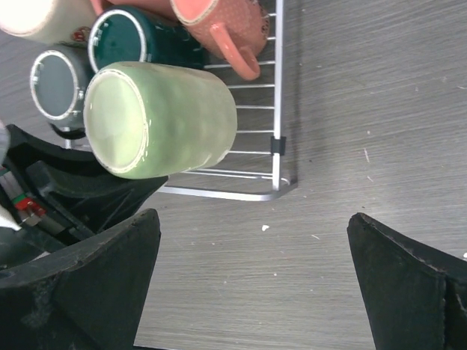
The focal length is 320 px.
1. If every pixel's x were replaced by width minus x, which side would the pale green cup @ (x=161, y=111) land on, right or left?
A. right
B. left
A
2. In a list sorted by increasing x-coordinate, would an object exactly at the image centre come before or after the pale green cup @ (x=161, y=111)?
A. before
B. after
B
